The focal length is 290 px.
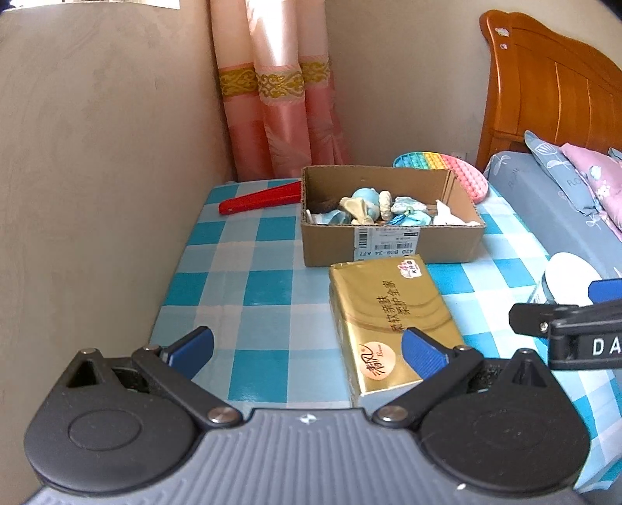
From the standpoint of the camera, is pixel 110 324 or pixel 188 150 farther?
pixel 188 150

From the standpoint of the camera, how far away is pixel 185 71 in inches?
14.57

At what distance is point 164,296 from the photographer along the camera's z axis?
0.339 metres

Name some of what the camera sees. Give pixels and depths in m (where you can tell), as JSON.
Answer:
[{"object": "rainbow pop-it mat", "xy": [439, 166]}, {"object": "cardboard box", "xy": [389, 240], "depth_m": 0.319}, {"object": "gold tissue pack", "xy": [392, 318], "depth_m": 0.224}, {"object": "white toilet roll", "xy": [567, 280]}]

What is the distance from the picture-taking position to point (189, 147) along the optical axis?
42.2 centimetres

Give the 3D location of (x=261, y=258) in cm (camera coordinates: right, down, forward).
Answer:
(-6.0, -0.3, 37.6)

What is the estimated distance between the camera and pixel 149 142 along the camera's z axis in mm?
300

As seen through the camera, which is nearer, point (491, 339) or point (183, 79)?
point (491, 339)

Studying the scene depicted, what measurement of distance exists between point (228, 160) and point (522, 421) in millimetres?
682

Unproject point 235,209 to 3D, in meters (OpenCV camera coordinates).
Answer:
(-0.117, -0.083, 0.456)

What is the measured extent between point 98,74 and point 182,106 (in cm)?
21.0

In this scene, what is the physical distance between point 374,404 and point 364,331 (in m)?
0.058

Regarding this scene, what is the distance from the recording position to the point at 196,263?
380 mm

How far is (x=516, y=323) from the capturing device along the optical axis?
131mm

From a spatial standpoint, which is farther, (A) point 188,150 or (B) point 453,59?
(B) point 453,59

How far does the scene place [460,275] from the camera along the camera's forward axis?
1.090 ft

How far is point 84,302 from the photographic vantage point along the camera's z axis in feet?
0.632

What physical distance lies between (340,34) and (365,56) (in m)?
0.131
